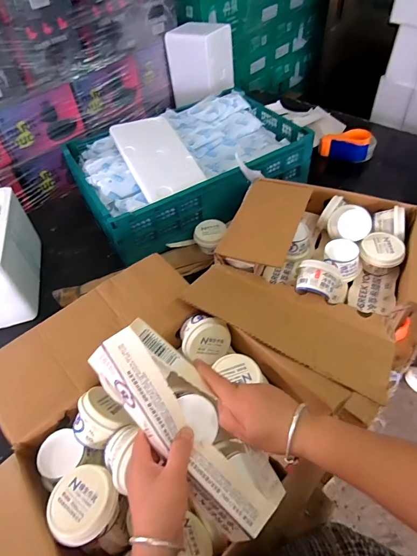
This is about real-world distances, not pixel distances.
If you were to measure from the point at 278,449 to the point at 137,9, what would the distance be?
1.33 metres

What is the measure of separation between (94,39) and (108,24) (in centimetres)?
6.7

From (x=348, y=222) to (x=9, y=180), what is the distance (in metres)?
0.96

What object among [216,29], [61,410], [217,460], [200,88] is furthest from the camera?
[200,88]

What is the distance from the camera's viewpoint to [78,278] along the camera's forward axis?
34.14 inches

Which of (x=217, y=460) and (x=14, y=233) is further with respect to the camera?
(x=14, y=233)

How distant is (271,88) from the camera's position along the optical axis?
1.91 metres

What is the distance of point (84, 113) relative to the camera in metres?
1.12

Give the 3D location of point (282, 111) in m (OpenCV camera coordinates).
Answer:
(0.285, -0.647, 1.357)

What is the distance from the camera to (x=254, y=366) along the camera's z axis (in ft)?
1.83

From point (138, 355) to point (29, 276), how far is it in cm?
53.5

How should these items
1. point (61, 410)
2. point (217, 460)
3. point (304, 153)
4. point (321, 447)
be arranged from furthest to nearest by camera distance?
1. point (304, 153)
2. point (61, 410)
3. point (217, 460)
4. point (321, 447)

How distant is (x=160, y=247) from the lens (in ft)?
2.85

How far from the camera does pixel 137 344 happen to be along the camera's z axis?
16.11 inches

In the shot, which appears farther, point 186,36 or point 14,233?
point 186,36

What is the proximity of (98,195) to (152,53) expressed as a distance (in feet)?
2.28

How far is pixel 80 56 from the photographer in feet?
3.44

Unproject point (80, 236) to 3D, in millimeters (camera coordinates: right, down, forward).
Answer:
(-356, -116, 968)

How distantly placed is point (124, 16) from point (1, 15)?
0.38 metres

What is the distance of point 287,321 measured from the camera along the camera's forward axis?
0.63 meters

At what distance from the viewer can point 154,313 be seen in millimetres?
620

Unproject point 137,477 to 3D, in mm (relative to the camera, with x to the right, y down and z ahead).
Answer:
(-76, 214, 375)
